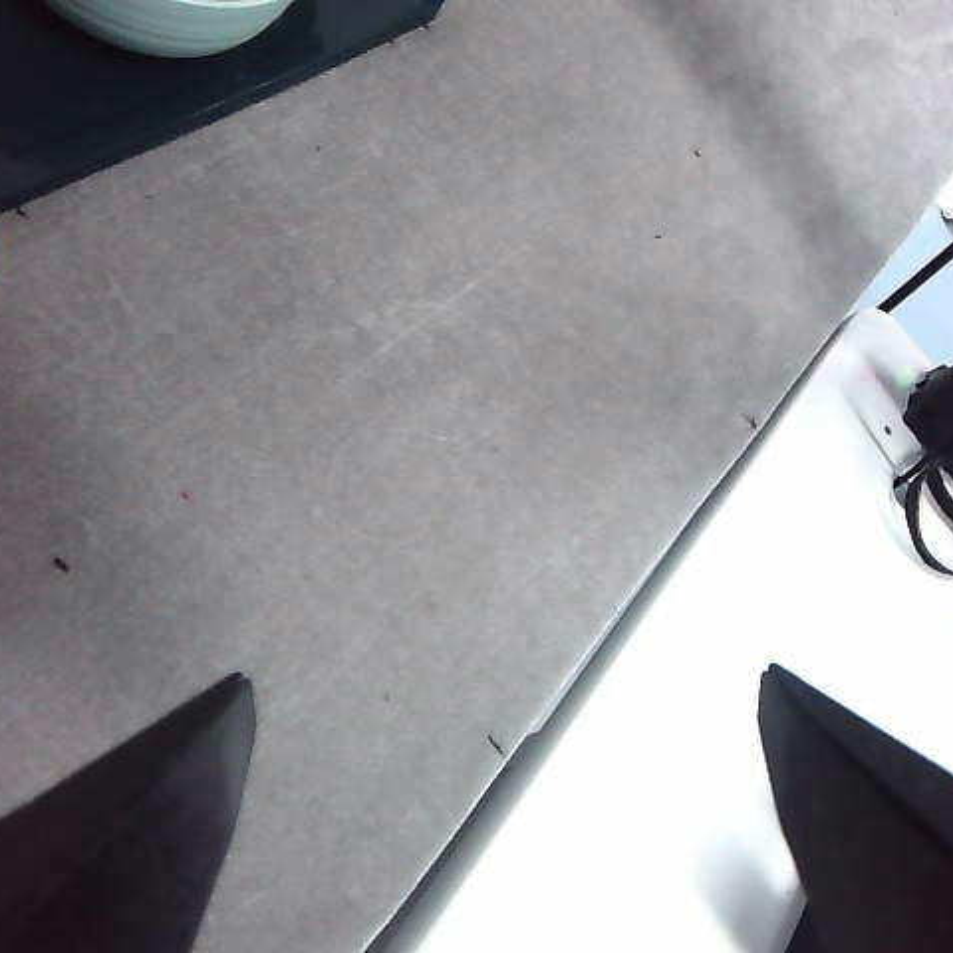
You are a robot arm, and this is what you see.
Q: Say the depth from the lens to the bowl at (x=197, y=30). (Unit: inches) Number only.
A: 12.4
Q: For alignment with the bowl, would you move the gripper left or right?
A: left
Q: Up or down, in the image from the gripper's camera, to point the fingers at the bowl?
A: up
